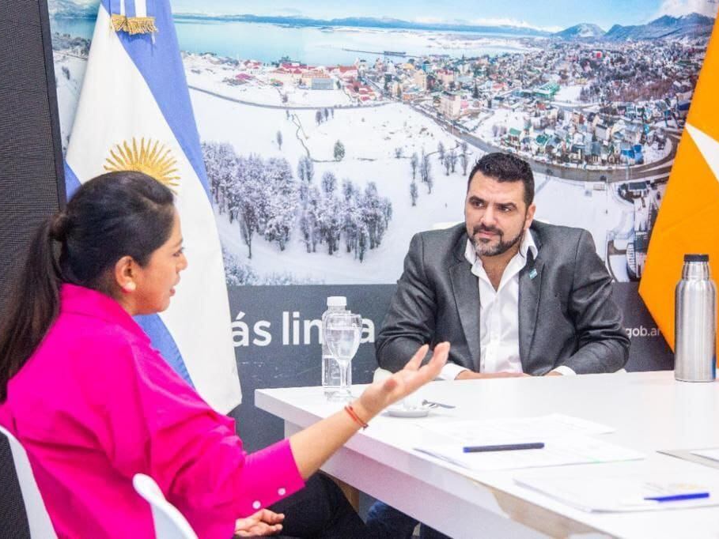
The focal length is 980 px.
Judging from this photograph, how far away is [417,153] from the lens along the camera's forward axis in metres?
3.70

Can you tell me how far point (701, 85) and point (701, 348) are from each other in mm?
1683

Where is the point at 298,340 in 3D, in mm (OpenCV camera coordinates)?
(-227, 263, 3631)

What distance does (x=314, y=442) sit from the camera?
160cm

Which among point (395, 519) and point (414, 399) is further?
point (395, 519)

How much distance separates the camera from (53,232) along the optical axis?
163 centimetres

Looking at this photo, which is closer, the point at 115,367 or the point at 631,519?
the point at 631,519

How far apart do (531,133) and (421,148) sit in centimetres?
47

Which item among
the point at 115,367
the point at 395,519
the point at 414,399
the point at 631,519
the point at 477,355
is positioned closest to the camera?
the point at 631,519

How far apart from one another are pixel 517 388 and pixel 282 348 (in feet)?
4.61

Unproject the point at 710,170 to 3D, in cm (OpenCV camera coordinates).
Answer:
(136, -39, 379)

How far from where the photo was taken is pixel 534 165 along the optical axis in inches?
152

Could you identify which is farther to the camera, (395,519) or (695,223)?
(695,223)

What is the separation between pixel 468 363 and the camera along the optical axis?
3.24m

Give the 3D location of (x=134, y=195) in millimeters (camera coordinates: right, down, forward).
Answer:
(-376, -123, 1626)

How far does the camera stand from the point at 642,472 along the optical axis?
1.43 meters

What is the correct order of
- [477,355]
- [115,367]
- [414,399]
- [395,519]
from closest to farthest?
[115,367]
[414,399]
[395,519]
[477,355]

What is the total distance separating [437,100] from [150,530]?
100 inches

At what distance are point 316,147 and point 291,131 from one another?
0.36 ft

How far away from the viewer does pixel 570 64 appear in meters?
3.91

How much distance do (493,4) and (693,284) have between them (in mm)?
1712

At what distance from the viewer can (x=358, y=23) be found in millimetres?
3633

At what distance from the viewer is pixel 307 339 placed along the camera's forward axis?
12.0 ft
